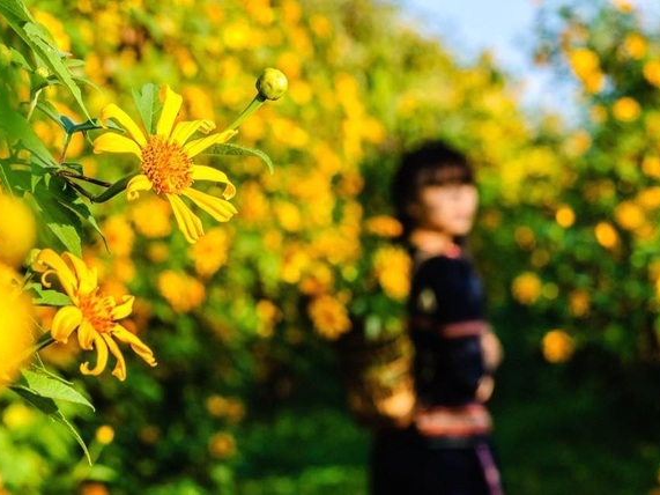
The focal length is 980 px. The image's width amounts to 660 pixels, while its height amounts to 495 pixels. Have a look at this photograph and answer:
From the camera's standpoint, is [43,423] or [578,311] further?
[578,311]

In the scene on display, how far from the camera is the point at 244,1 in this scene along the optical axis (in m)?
2.39

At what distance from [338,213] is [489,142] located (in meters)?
1.90

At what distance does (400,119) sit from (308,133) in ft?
5.37

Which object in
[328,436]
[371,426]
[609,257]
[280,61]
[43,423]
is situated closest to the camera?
[43,423]

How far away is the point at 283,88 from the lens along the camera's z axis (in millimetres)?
781

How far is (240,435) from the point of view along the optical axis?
14.7ft

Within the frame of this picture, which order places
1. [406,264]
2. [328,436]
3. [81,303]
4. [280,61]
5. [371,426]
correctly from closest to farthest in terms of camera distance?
[81,303]
[371,426]
[280,61]
[406,264]
[328,436]

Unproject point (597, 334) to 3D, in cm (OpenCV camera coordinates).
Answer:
(115, 38, 422)

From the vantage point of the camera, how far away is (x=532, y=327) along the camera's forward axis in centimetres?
557

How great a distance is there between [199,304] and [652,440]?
3037 millimetres

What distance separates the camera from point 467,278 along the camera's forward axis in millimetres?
2387

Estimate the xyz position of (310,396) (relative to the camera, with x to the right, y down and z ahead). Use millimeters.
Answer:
(-139, 1053, 6970)

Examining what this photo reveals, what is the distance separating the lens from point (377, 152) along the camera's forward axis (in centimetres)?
483

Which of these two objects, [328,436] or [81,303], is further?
[328,436]

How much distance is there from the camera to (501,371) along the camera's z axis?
7052 mm

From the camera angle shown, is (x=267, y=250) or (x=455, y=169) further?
(x=267, y=250)

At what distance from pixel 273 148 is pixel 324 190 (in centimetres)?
29

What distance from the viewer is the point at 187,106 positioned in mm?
2011

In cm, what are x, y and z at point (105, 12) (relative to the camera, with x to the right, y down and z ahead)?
(-32, -33, 139)

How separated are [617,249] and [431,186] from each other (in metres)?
1.84

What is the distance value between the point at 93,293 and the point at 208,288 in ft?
7.99

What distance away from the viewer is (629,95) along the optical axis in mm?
4306
